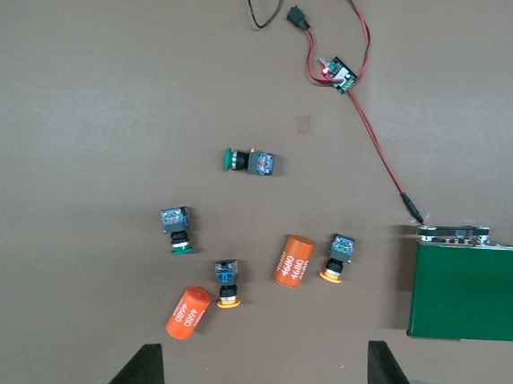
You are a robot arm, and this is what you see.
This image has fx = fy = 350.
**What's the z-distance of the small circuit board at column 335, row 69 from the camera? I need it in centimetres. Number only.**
54.5

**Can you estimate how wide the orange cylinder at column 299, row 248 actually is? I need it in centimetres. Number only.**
4.6

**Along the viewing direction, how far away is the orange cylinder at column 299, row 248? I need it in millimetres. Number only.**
564

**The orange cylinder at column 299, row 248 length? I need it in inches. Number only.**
3.3

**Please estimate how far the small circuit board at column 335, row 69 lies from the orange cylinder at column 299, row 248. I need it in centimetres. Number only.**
29.0

